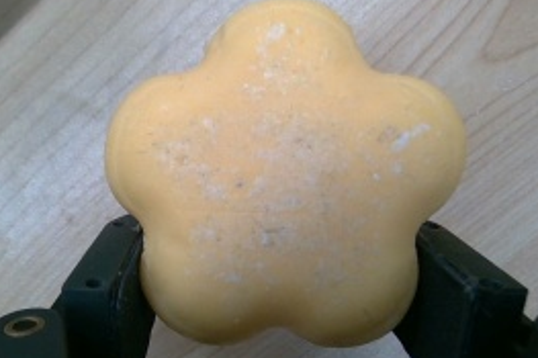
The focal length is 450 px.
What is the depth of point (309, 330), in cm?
7.8
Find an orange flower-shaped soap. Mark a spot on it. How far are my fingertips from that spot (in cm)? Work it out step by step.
Where the fingertips would meet: pixel (264, 247), depth ≈ 11.2 cm
Orange flower-shaped soap: pixel (287, 152), depth ≈ 7.1 cm
Ahead = object depth - fingertip depth = 7.1 - 11.2 = -4.1 cm
Right of the fingertips ≈ 0.0 cm
Down from the fingertips ≈ -1.6 cm
Total distance = √(ahead² + right² + down²) = √((-4.1)² + 0.0² + (-1.6)²) = 4.4 cm
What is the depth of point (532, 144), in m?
0.12
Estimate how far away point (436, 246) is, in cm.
8.2
